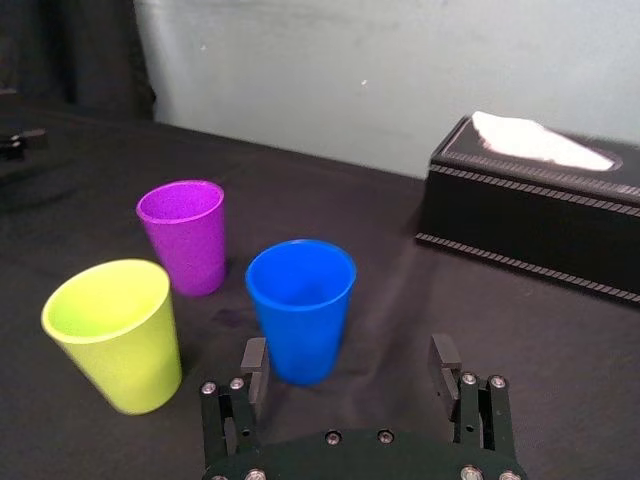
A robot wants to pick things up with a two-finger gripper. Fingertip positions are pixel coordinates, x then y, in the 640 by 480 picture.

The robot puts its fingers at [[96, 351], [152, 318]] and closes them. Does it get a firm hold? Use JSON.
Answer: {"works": false, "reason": "too_narrow"}

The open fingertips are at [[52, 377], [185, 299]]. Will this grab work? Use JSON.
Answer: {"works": true}

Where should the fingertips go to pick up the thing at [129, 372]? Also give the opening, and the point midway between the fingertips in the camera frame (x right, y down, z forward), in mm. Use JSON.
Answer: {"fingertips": [[40, 368], [193, 302]], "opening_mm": 86, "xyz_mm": [-118, 51, 231]}

